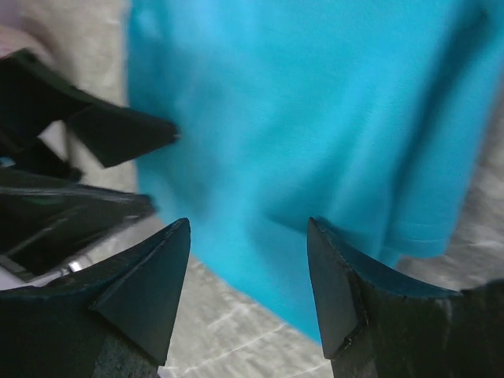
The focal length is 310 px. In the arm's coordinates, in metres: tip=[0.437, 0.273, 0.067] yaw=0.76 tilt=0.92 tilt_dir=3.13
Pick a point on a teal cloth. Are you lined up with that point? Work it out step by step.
Teal cloth: pixel (340, 110)
Where the gripper would land if it went straight down: (280, 212)
Gap right in the image ≈ 0.032 m
Gap up in the image ≈ 0.054 m
Image right, in the arm's axes = (cos(yaw), sin(yaw)) = (cos(0.76), sin(0.76)) = (0.725, 0.689)
Image up, in the arm's axes = (-sin(yaw), cos(yaw)) = (-0.689, 0.725)
Move = gap right * image right + gap up * image up = 0.032 * (0.725, 0.689) + 0.054 * (-0.689, 0.725) = (-0.014, 0.061) m
New position = tip + move = (0.437, 0.273) + (-0.014, 0.061) = (0.423, 0.334) m
Distance to move = sqrt((-0.014)^2 + 0.061^2) = 0.063 m
Lined up (within 0.02 m)? 0.063 >= 0.02, so no
